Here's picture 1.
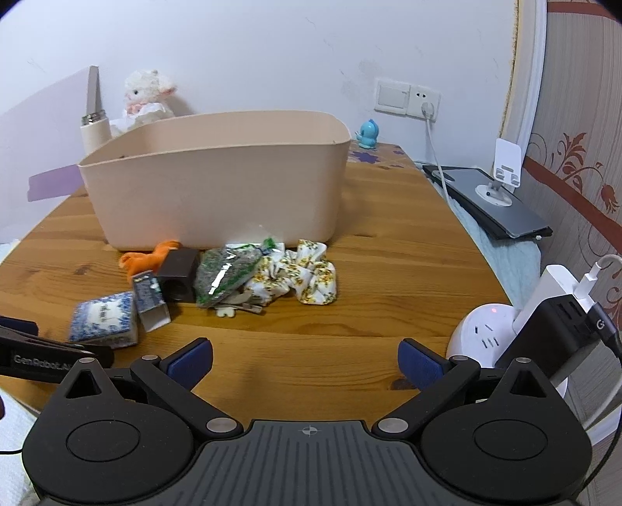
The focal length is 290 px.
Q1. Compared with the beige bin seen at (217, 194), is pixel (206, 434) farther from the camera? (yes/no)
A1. no

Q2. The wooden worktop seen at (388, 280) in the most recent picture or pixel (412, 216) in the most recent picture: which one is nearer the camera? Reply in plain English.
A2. Of the wooden worktop seen at (388, 280) in the most recent picture and pixel (412, 216) in the most recent picture, nearest the camera position is the wooden worktop seen at (388, 280) in the most recent picture.

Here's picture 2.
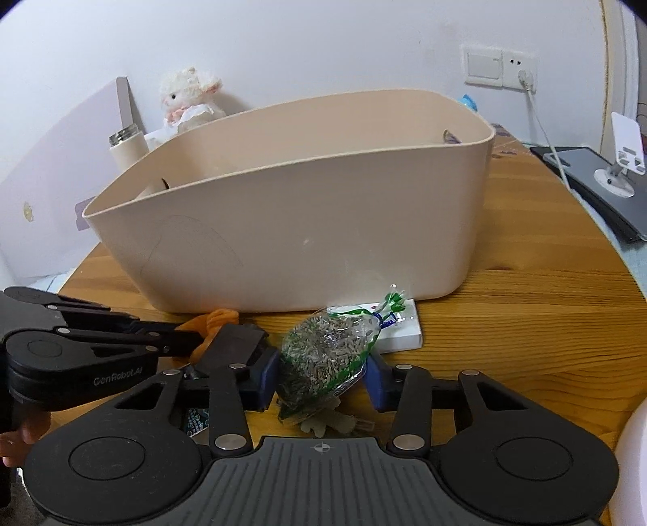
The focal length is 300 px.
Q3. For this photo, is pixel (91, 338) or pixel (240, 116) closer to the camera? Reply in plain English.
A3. When pixel (91, 338) and pixel (240, 116) are compared by distance to the camera, the closer is pixel (91, 338).

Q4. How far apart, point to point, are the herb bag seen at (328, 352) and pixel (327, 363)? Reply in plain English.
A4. The real-world distance between the herb bag seen at (328, 352) and pixel (327, 363) is approximately 0.5 centimetres.

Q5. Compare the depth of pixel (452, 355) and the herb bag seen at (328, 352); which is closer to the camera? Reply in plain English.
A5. For pixel (452, 355) versus the herb bag seen at (328, 352), closer to the camera is the herb bag seen at (328, 352).

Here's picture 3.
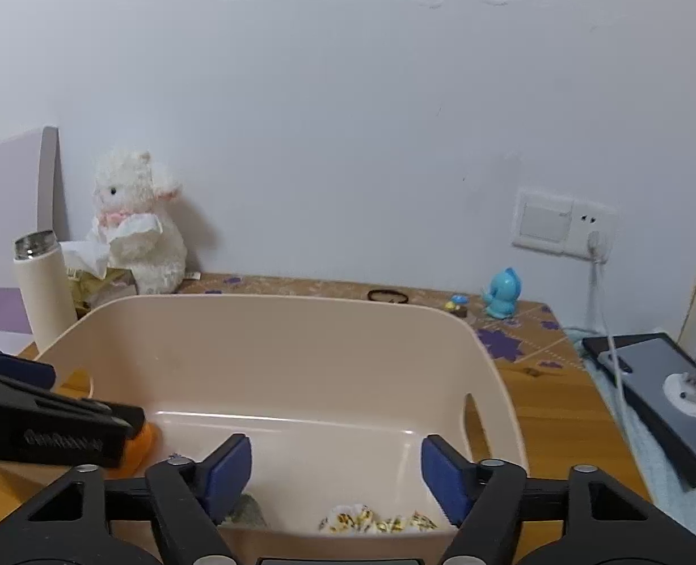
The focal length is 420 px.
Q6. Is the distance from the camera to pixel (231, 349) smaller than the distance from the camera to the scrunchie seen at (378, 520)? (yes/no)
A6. no

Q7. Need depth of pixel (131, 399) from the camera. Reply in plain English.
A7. The range from the camera to pixel (131, 399) is 32.8 centimetres.

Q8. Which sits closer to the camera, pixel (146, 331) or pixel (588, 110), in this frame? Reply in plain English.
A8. Of pixel (146, 331) and pixel (588, 110), the lower depth value goes to pixel (146, 331).

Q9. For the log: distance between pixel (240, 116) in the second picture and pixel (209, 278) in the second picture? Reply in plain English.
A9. From pixel (240, 116) in the second picture to pixel (209, 278) in the second picture it is 20.5 centimetres.

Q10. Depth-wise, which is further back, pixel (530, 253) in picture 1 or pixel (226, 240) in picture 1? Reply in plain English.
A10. Of pixel (530, 253) in picture 1 and pixel (226, 240) in picture 1, the more distant from the viewpoint is pixel (530, 253) in picture 1.

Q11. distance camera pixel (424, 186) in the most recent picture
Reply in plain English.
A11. In camera coordinates, pixel (424, 186) in the most recent picture has a depth of 59.8 centimetres.

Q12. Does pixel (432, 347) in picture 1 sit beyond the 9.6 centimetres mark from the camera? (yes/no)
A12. yes

